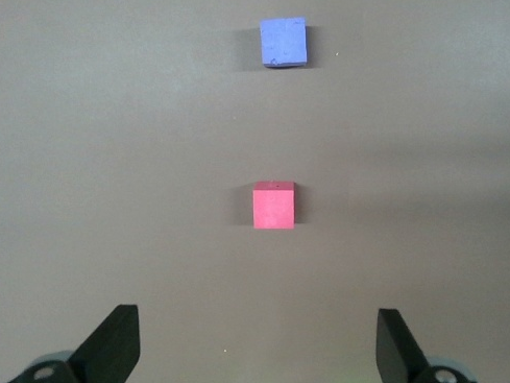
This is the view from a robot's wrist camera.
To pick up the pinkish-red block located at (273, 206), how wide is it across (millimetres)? That'd be about 63 millimetres.
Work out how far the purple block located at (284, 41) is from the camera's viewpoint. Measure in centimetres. I'd estimate 55.1 centimetres.
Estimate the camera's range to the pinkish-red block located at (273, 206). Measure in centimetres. It's 59.9 centimetres away.
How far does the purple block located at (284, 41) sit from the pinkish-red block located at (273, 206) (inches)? The distance is about 9.2 inches.
